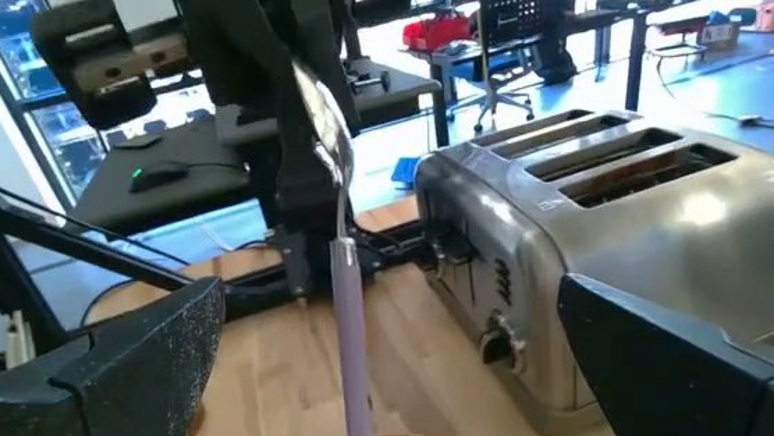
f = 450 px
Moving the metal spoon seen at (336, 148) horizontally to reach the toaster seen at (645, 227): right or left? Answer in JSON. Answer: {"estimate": "right"}
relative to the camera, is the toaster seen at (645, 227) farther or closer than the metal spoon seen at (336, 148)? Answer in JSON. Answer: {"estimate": "farther"}
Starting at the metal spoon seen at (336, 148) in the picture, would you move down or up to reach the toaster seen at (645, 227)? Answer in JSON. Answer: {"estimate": "down"}
